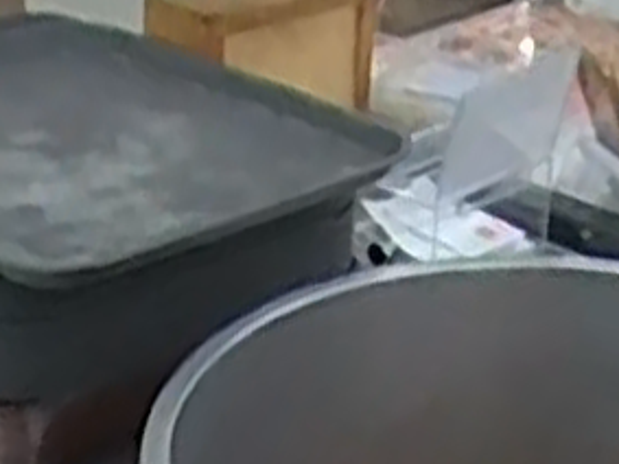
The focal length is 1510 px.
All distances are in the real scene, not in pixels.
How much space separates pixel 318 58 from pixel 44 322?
47.4 centimetres

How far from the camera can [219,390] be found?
1.124 meters

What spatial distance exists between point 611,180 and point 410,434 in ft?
1.250

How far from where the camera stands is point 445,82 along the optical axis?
5.328 feet

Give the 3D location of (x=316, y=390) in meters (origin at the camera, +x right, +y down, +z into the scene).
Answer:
(0.005, 0.116, 1.111)

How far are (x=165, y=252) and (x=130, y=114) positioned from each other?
0.713 ft

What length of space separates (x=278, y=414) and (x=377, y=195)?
0.267 m

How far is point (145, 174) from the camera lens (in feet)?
3.565

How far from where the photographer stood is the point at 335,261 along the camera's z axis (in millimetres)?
1148

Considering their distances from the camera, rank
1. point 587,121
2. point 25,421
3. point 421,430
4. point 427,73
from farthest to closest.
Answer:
point 427,73, point 587,121, point 421,430, point 25,421

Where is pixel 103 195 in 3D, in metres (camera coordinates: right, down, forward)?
(-0.144, -0.025, 1.059)

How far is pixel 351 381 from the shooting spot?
110.3 cm

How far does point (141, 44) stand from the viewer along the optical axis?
1.375 meters

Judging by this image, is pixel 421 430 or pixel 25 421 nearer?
pixel 25 421

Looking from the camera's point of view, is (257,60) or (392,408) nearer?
(392,408)

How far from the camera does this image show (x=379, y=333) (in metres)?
1.075

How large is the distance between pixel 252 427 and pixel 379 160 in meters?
0.224

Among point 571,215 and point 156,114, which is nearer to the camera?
point 156,114

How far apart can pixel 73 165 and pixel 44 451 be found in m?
0.219

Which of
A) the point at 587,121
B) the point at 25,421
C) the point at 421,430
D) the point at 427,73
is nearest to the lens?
the point at 25,421

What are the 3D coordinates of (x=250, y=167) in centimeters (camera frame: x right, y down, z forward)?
(-4.4, -4.8, 112.0)

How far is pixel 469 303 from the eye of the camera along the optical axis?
42.05 inches

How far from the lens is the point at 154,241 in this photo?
1.011 meters
